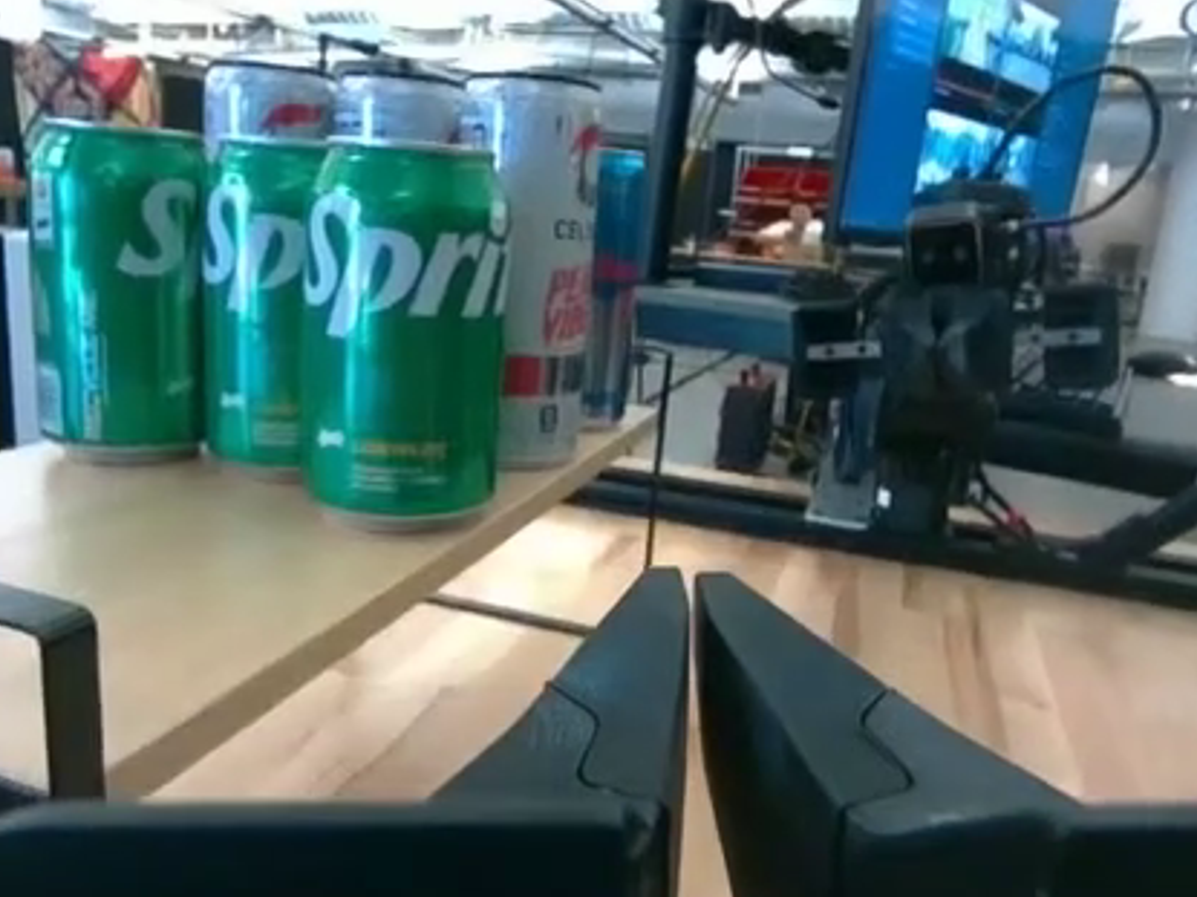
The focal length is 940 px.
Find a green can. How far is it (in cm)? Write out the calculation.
Position in the image: (408, 217)
Endpoints: (391, 524), (412, 144)
Size in pixels = sqrt((412 - 391)^2 + (524 - 144)^2) = 381 px
Physical size ≈ 11.6 cm
Distance = focal length * physical size / size in pixels = 940 * 11.6 / 381 = 28.6 cm
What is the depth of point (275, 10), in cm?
507.5
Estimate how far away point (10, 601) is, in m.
0.160
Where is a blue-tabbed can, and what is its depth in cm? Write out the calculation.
Position in the image: (618, 261)
Endpoints: (607, 429), (625, 150)
Size in pixels = sqrt((625 - 607)^2 + (429 - 150)^2) = 280 px
Physical size ≈ 13.4 cm
Distance = focal length * physical size / size in pixels = 940 * 13.4 / 280 = 45.0 cm
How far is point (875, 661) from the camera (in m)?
0.565
